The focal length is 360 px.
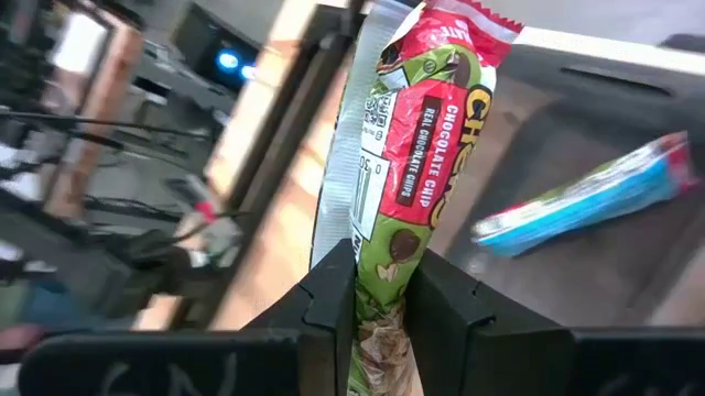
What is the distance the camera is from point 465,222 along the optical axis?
0.29 metres

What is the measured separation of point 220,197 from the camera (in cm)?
53.5

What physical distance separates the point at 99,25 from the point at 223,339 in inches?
62.81

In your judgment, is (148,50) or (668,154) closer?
(668,154)

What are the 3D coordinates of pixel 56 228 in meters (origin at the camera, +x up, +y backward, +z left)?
(-0.036, -0.385, 0.319)

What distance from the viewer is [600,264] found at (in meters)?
0.23

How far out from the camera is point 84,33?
125.8cm

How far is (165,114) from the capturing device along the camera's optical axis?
2.55 m

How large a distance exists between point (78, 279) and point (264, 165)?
234 mm

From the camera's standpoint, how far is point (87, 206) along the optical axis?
1297mm

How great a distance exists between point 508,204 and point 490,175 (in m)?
0.03

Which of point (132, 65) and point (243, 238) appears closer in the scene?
point (243, 238)

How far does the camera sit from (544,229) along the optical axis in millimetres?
227

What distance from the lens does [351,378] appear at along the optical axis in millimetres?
97

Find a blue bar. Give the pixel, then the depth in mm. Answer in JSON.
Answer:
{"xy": [595, 198], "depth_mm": 210}

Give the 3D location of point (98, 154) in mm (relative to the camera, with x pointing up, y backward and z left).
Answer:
(140, -1227, 869)

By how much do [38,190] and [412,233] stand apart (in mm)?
1706

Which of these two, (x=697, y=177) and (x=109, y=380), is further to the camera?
(x=697, y=177)
